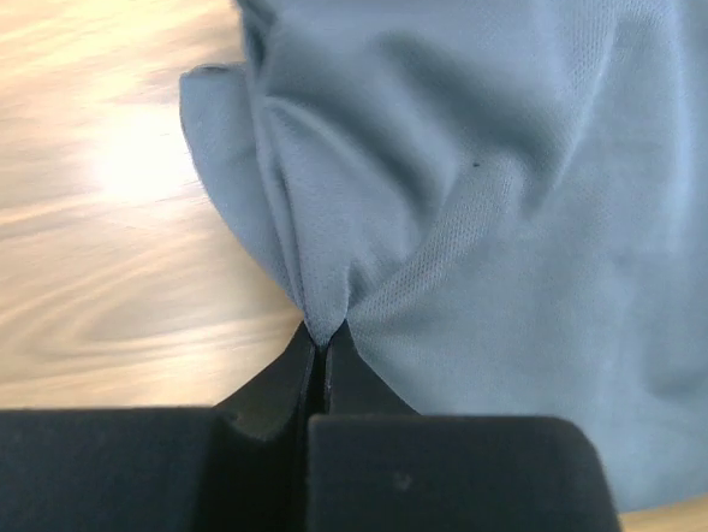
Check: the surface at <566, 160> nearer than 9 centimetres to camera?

no

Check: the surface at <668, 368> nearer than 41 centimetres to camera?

yes

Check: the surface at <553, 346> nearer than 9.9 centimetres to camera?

no

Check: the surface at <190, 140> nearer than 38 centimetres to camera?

yes

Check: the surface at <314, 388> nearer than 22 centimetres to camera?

yes

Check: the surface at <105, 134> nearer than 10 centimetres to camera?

no

